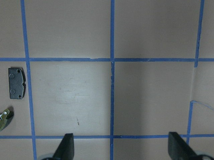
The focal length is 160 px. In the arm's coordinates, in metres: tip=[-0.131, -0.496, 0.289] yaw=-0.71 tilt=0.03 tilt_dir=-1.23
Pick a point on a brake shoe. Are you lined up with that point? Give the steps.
Brake shoe: pixel (5, 116)
Spot straight below the gripper: (110, 87)
Offset right in the picture ≈ -0.304 m
Offset up in the picture ≈ -0.074 m
Picture right, in the arm's axes = (cos(yaw), sin(yaw)) = (cos(-0.71), sin(-0.71)) = (0.758, -0.652)
Picture up, in the arm's axes = (-sin(yaw), cos(yaw)) = (0.652, 0.758)
Move = offset right * picture right + offset up * picture up = -0.304 * (0.758, -0.652) + (-0.074) * (0.652, 0.758) = (-0.279, 0.142) m
Goal = tip + move = (-0.131, -0.496) + (-0.279, 0.142) = (-0.410, -0.354) m
Distance to move = sqrt((-0.279)^2 + 0.142^2) = 0.313 m
Lined up (within 0.02 m)? 0.313 >= 0.02, so no
